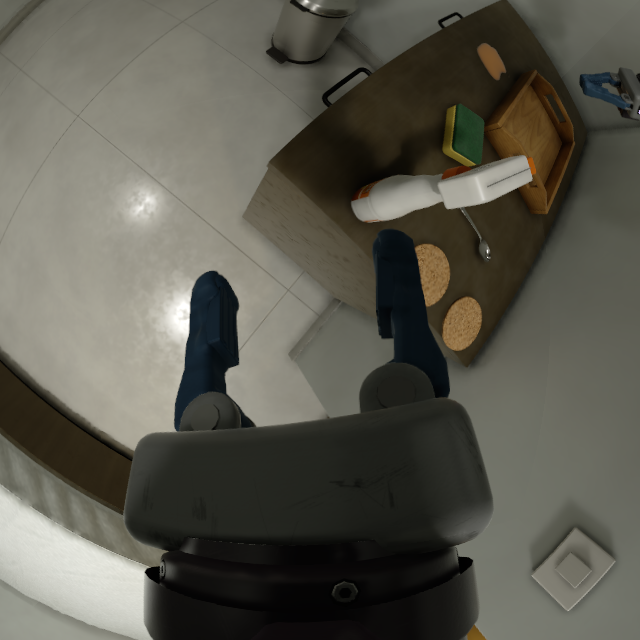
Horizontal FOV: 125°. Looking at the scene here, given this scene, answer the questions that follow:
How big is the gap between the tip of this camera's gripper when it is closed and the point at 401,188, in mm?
215

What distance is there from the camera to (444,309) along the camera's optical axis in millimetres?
465

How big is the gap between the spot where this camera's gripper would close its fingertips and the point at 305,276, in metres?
1.052

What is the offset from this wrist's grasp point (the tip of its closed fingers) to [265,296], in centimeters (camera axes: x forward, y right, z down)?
(101.1, -20.5, -7.1)

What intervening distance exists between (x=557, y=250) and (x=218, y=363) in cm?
70.9

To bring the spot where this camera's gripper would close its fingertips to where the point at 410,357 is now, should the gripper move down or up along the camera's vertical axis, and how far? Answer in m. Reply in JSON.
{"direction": "down", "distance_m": 0.030}

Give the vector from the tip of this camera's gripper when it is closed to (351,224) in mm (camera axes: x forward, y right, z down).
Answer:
(258, 51, -108)

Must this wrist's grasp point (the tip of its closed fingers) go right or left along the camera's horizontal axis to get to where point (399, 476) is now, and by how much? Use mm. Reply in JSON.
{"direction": "right", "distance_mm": 20}

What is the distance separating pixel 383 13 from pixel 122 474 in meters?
2.164

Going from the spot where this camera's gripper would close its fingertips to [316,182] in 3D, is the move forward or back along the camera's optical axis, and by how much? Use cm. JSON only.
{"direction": "forward", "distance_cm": 22.9}

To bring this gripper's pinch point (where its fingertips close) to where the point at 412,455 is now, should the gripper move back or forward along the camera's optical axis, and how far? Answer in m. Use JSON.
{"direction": "back", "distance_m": 0.080}

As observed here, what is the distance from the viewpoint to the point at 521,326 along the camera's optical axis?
48.1 cm

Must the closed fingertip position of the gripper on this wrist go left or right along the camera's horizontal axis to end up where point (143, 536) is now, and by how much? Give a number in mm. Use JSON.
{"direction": "left", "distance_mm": 27}

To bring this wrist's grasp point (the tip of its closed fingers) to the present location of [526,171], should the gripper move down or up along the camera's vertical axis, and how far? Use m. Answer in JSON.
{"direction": "up", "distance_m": 0.103}

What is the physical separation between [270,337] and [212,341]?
43.36 inches

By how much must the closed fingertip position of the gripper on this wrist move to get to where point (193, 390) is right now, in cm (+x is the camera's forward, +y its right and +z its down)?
(-4.0, -3.0, 4.2)

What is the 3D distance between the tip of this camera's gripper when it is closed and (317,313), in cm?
109.5

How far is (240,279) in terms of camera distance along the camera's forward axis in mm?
1085

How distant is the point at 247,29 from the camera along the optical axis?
2.575 ft

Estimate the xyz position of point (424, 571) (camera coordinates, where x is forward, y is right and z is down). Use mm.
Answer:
(30, 15, 37)
